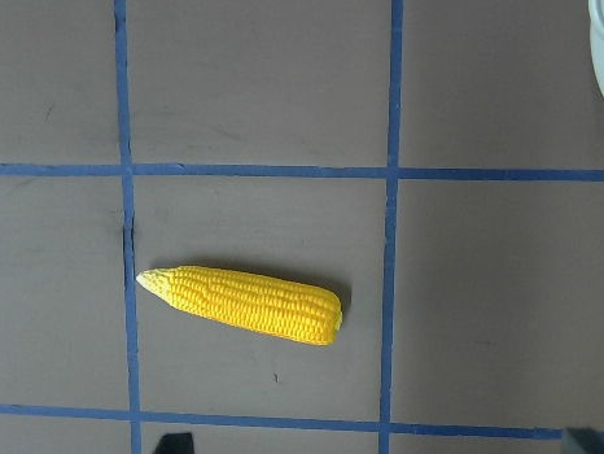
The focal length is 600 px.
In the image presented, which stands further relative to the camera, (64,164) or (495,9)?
(64,164)

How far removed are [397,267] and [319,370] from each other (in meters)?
0.121

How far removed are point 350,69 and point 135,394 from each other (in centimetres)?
36.6

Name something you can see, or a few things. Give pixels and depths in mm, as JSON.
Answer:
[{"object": "corn", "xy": [243, 302], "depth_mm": 510}]

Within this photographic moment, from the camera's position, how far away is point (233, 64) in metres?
0.526

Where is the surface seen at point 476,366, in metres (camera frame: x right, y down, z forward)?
(0.159, 0.127, 0.541)

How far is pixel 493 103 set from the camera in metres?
0.505

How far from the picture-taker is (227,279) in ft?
1.704

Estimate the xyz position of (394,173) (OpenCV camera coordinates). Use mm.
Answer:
(81, -47, 524)

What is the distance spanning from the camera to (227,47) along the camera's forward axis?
20.66 inches

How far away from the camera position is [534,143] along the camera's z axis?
1.659ft

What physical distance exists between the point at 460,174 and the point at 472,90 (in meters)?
0.072

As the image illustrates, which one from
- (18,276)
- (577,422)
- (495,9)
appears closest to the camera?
(495,9)

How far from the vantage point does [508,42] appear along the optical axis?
0.496 metres

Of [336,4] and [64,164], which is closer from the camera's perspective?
[336,4]

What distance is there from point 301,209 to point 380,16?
0.179m

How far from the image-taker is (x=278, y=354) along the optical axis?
56.2 cm

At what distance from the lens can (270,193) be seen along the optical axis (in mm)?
540
